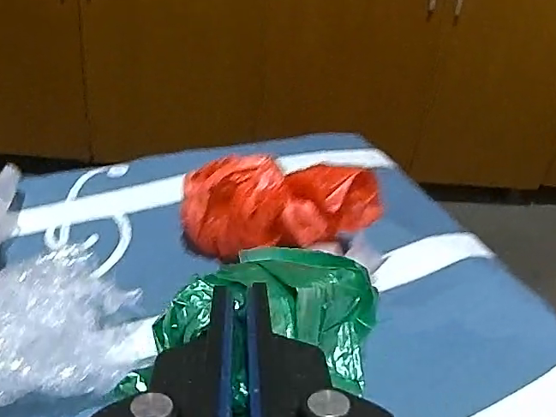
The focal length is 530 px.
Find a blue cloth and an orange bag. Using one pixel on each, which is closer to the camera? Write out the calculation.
Blue cloth: at (436, 348), depth: about 28.4 cm
Orange bag: at (236, 201), depth: about 31.7 cm
Comparison: 28.4 < 31.7
Closer: blue cloth
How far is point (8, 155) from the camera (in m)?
1.288
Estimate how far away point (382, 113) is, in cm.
114.0
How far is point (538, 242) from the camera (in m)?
1.136
